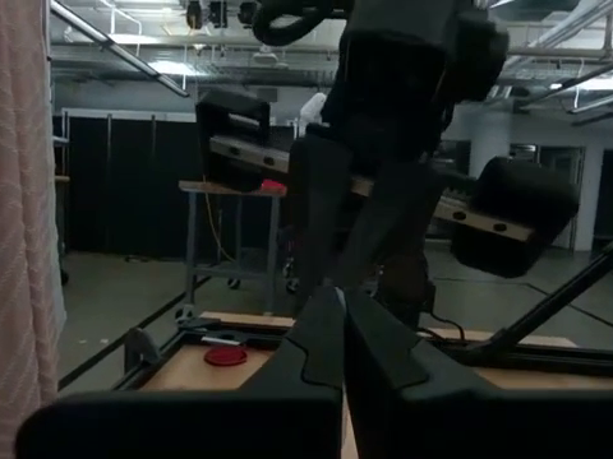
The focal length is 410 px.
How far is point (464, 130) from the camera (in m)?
5.474
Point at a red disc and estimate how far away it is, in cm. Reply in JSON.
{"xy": [224, 356], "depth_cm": 62.2}
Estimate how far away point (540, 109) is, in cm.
539.1
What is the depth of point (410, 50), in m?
0.184
